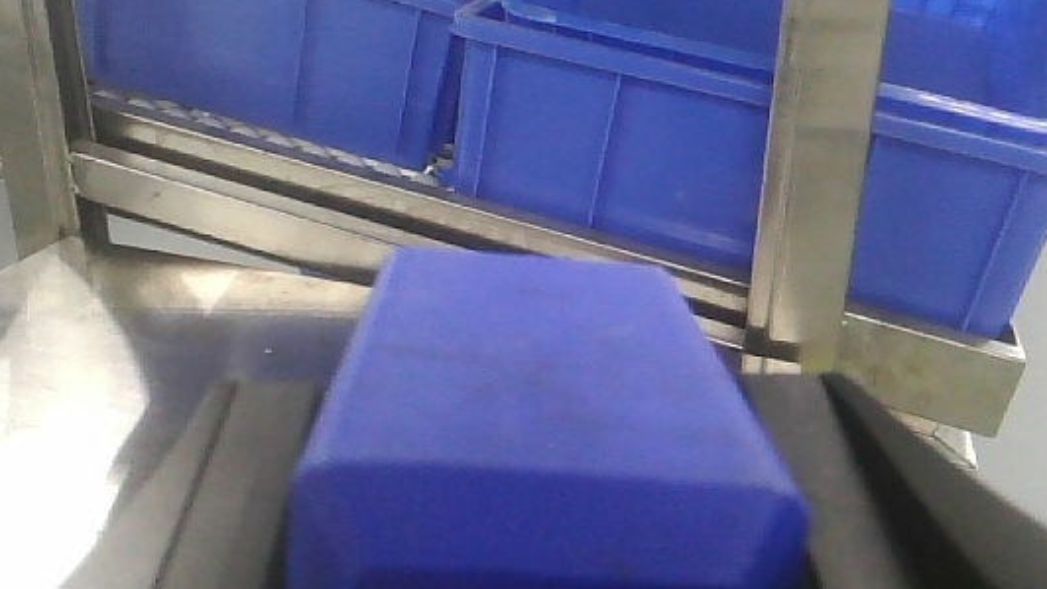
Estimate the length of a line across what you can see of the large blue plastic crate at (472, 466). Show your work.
Physical size ~ 3.8 cm
Opposite edges: (300, 466), (784, 466)
Size in the image = 784 - 300 = 484 px
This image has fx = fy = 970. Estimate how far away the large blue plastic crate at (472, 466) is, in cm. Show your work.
Distance from the camera = focal length * physical size / size in the image = 970 * 3.8 / 484 = 7.6 cm
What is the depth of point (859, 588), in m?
0.077
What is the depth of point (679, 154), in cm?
73.2
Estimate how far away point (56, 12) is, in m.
0.764
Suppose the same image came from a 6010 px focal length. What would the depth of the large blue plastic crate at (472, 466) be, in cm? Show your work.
Distance from the camera = focal length * physical size / size in the image = 6010 * 3.8 / 484 = 47.2 cm
